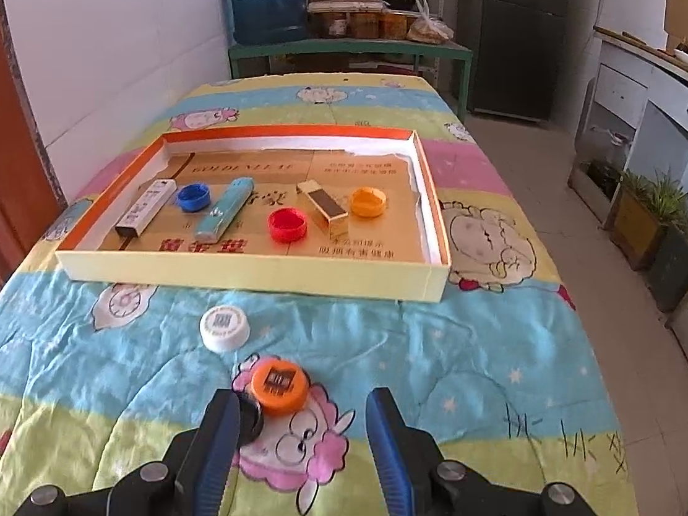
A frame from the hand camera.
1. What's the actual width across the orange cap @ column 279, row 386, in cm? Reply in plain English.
Width-wise, the orange cap @ column 279, row 386 comes in at 3.1 centimetres.
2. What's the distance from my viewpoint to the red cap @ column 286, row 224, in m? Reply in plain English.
The red cap @ column 286, row 224 lies at roughly 0.308 metres from the camera.
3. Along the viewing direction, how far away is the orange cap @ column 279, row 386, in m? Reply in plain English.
In camera coordinates, the orange cap @ column 279, row 386 has a depth of 0.196 metres.
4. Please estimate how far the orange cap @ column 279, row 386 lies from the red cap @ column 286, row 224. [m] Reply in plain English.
distance from the orange cap @ column 279, row 386 to the red cap @ column 286, row 224 is roughly 0.155 metres
